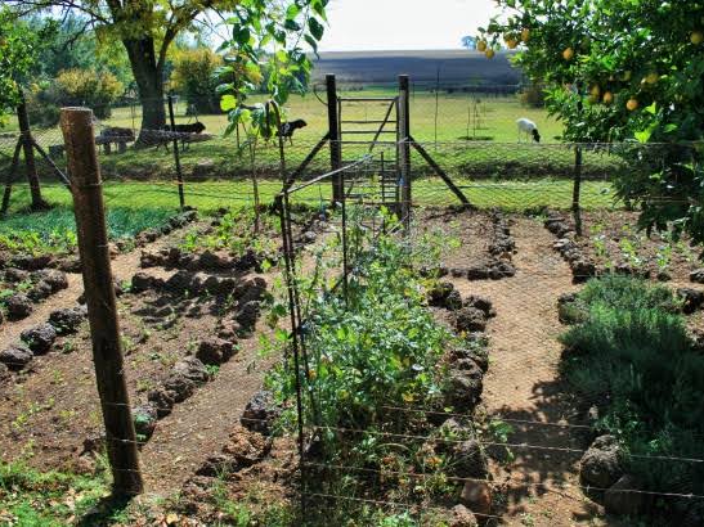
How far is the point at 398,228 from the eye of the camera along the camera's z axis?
7853 mm

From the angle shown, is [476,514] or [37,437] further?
[37,437]

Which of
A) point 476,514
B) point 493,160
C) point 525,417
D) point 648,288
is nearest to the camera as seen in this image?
point 476,514

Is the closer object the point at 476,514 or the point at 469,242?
the point at 476,514

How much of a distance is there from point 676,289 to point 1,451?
6421 mm

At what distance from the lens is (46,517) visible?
4239mm

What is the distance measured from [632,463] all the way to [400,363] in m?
1.56

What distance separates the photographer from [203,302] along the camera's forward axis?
7.81m

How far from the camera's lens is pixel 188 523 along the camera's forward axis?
3.98 m

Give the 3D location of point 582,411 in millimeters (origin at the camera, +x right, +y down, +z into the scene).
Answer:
(1720, 1110, 5080)

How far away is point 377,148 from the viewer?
1549 cm

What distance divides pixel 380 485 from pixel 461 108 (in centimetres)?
2587

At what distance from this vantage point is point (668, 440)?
417cm

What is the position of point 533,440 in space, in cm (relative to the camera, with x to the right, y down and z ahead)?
(129, 126, 485)

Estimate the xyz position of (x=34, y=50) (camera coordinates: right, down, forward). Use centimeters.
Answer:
(-613, -411, 1337)

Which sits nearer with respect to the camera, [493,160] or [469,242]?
[469,242]

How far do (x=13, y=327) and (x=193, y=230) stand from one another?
3729mm

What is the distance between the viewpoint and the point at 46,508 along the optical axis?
170 inches

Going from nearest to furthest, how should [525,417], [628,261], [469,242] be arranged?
[525,417], [628,261], [469,242]

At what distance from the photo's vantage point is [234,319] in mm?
7119

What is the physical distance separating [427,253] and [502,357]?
161 cm

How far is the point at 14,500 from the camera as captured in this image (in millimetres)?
4441

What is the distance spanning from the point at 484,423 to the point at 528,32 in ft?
11.3
